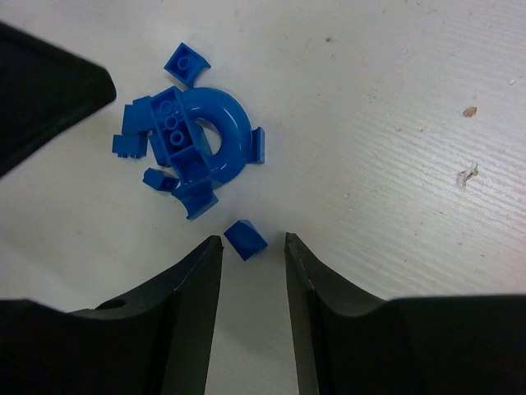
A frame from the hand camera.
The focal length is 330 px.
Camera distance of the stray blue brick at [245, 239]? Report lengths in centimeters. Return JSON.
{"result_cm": 14.5}
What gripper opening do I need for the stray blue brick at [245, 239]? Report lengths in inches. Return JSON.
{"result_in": 0.7}
